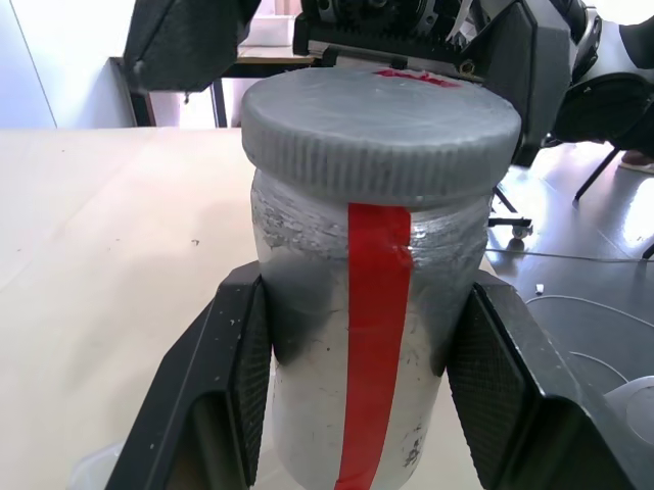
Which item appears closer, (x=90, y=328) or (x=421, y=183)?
(x=421, y=183)

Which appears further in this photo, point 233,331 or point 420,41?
point 420,41

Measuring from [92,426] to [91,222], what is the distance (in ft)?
0.837

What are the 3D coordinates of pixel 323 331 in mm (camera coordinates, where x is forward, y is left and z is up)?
(72, 1, -15)

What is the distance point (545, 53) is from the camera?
82 mm

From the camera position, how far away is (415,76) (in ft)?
0.280

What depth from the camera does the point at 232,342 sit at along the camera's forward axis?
6.4 cm

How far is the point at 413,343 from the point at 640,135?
12.09 inches

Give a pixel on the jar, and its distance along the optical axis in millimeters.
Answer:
(368, 337), 70 millimeters

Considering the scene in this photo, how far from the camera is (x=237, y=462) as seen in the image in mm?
66

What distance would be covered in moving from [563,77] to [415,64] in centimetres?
5.8

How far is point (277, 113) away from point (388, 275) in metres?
0.031

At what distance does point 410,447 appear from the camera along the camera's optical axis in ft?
0.301

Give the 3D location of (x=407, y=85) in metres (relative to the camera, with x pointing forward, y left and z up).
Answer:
(0.079, -0.016, 0.032)

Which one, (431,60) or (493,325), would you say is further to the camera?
(431,60)

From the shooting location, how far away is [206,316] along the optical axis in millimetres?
70

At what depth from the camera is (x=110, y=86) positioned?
103.4 centimetres

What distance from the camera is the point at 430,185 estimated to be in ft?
0.189
